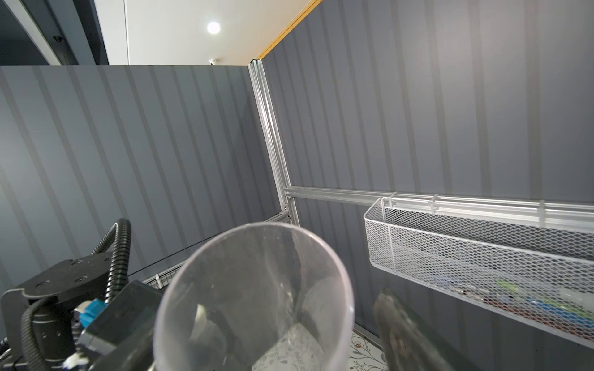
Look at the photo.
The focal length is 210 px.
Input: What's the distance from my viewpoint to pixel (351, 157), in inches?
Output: 23 in
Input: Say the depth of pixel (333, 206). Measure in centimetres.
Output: 69 cm
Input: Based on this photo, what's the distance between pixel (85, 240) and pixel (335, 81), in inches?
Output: 29 in
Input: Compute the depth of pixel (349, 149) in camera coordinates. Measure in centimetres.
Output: 58 cm
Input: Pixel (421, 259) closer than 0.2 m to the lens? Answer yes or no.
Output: no
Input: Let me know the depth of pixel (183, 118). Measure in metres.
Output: 0.65 m
